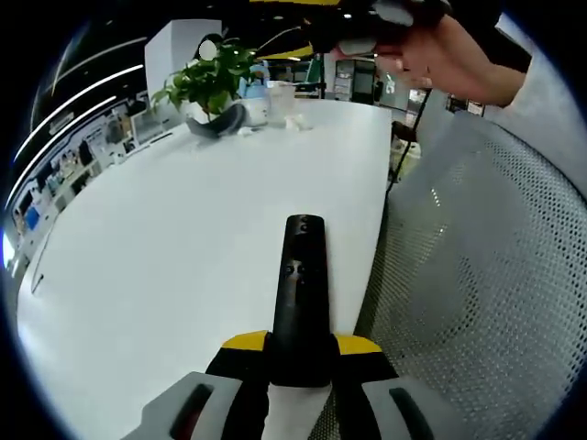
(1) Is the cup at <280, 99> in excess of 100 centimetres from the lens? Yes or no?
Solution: no
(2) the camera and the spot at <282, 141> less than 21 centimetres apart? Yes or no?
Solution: no
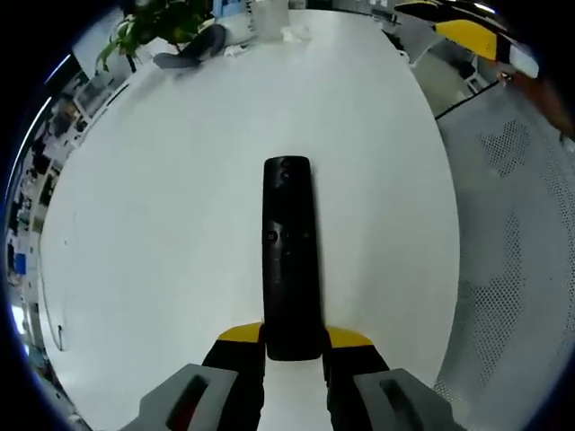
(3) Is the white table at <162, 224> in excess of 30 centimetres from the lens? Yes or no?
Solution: no
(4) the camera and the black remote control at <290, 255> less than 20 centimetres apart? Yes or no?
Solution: yes
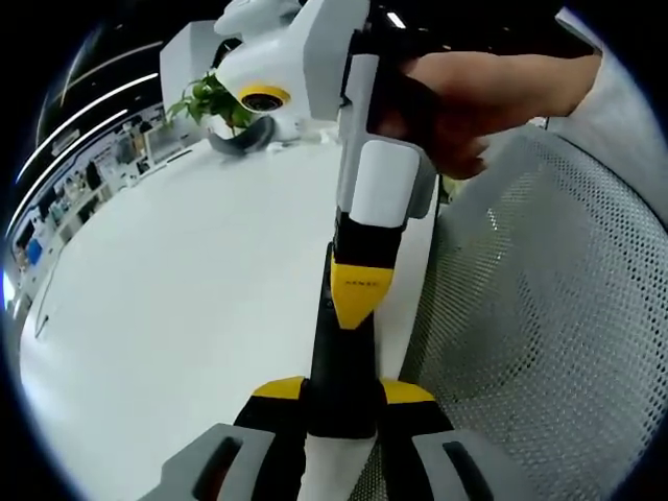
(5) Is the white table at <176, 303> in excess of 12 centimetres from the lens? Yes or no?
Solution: yes
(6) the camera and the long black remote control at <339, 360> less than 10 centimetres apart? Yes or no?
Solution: no
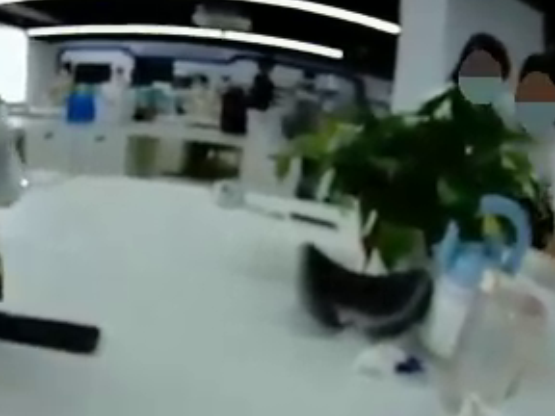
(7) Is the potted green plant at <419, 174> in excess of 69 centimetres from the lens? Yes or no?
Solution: no
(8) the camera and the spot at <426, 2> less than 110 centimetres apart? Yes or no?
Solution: no
